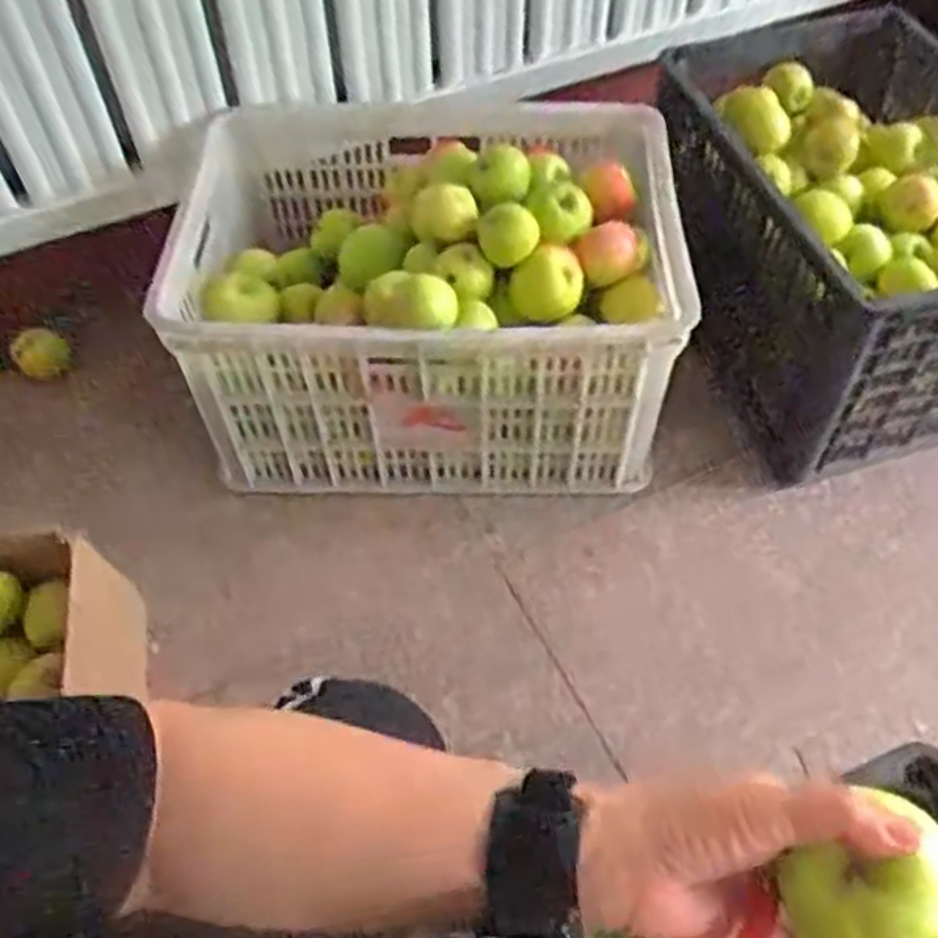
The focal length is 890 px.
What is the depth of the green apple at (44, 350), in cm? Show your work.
Endpoints: (10, 353), (72, 353)
True size ≈ 8.3 cm
Size in pixels = 72 − 10 = 62 px
Distance from the camera = focal length × true size ÷ size in pixels = 890 × 8.3 ÷ 62 = 119.1 cm
